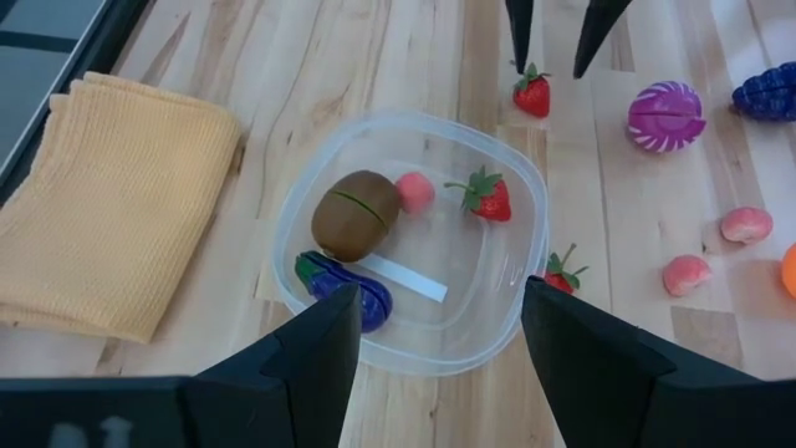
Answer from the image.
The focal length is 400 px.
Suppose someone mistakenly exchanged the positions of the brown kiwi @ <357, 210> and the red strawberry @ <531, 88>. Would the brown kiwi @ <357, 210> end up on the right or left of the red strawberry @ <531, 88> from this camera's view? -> right
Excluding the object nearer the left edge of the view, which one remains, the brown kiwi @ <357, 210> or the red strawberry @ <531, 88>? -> the red strawberry
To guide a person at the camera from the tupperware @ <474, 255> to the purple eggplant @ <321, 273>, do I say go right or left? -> left
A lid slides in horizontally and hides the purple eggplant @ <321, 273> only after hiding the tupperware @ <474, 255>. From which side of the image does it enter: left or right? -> right
